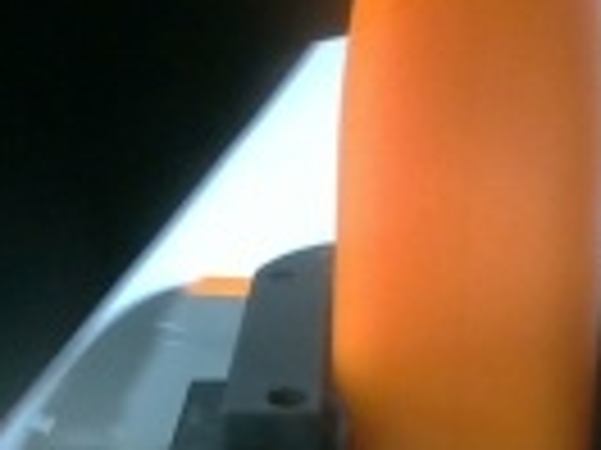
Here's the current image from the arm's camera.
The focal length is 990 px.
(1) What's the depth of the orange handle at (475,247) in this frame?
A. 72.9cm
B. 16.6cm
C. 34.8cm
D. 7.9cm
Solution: D. 7.9cm
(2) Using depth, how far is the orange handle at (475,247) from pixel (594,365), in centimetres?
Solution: 1.6cm
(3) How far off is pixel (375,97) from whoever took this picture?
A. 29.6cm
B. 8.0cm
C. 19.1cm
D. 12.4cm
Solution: B. 8.0cm
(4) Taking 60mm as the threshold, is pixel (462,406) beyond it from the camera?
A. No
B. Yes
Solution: B. Yes
